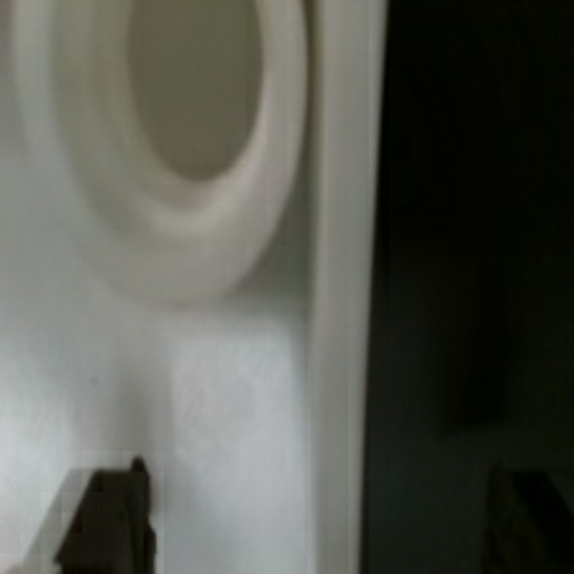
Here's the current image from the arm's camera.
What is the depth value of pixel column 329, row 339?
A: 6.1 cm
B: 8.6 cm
B
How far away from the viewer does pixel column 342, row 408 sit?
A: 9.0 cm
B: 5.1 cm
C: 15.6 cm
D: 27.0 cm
A
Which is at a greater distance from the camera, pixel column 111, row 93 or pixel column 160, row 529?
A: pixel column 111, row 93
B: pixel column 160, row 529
B
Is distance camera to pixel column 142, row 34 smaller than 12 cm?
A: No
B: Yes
B
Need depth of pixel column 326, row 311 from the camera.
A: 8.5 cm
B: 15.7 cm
A
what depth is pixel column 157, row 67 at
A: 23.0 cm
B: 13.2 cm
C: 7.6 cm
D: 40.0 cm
C
